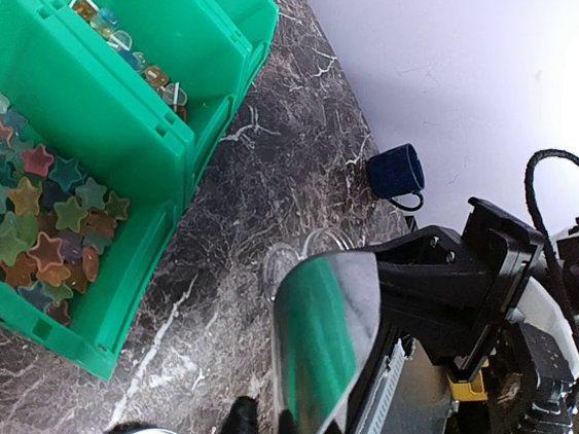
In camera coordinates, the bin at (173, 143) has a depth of 6.9 inches.
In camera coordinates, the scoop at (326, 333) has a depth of 3.4 inches.
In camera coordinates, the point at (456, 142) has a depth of 28.3 inches.
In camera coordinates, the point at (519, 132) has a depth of 25.2 inches.
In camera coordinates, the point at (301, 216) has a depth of 16.3 inches.
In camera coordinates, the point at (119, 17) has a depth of 9.1 inches.
